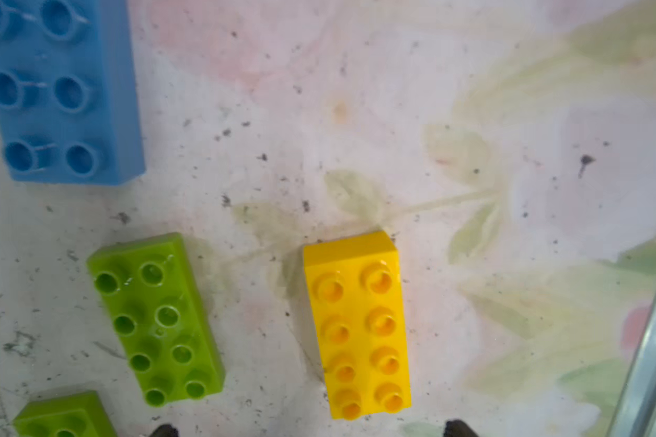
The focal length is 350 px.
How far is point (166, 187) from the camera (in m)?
0.12
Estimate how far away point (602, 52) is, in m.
0.12
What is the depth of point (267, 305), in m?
0.14
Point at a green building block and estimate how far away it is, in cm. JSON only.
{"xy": [142, 275], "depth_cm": 12.1}
